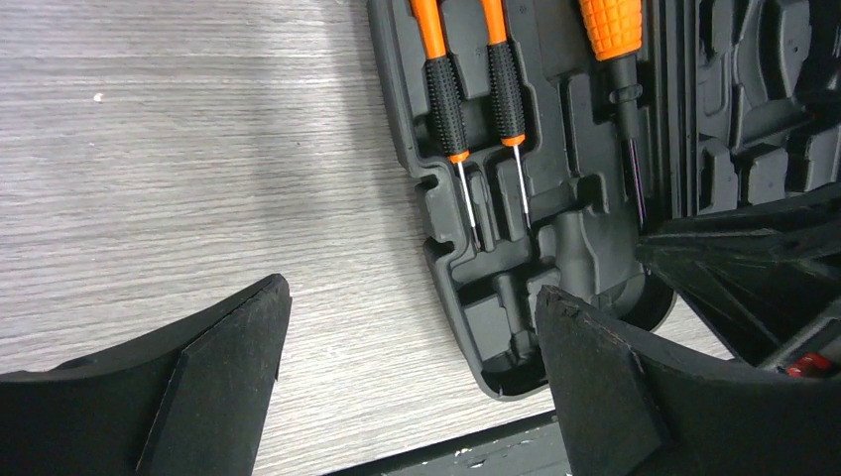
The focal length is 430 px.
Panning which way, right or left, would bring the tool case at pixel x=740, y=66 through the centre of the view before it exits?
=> right
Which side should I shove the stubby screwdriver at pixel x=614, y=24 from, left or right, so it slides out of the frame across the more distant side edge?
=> right
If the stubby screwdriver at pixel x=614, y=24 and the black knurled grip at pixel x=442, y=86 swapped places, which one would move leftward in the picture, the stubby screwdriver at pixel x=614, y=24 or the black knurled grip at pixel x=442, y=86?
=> the stubby screwdriver
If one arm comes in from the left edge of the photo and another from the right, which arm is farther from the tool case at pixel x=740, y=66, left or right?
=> left
